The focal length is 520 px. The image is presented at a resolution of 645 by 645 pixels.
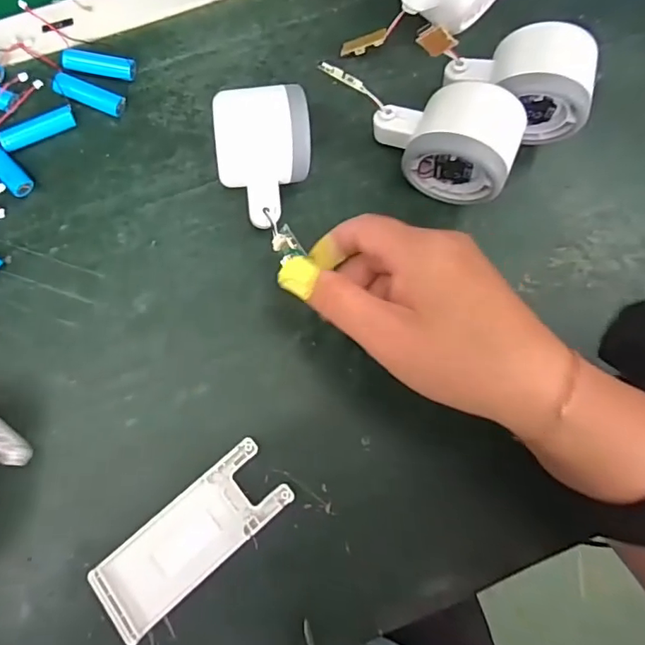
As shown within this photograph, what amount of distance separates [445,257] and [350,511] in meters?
0.151

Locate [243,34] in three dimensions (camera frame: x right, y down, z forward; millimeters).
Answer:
(-57, -212, 348)

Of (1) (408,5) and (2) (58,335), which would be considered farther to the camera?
(1) (408,5)

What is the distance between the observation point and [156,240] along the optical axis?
0.315m

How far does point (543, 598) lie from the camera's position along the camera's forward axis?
106.5cm

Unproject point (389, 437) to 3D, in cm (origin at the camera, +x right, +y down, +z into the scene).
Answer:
(3.4, 6.2, 31.6)

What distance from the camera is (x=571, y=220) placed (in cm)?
36.3

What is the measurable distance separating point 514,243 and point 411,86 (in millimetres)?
128

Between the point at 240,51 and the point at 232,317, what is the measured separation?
0.640 feet

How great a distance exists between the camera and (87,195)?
31.2 cm

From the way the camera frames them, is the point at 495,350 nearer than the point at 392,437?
Yes

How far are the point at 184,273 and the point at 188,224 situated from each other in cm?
3.3

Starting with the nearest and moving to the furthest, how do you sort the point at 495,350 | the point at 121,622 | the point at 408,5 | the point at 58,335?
the point at 495,350 → the point at 121,622 → the point at 58,335 → the point at 408,5

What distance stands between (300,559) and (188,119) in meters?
0.278

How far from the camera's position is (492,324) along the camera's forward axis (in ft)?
0.760

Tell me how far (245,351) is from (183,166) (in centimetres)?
13.1

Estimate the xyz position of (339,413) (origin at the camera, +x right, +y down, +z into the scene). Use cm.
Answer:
(0.7, 4.9, 31.3)

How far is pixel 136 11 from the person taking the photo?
0.341 meters

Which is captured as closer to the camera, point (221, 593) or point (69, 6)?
point (221, 593)

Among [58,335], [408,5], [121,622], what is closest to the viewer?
[121,622]

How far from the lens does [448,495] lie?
1.045ft

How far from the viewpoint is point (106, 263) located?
307mm

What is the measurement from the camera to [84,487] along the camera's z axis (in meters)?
0.284
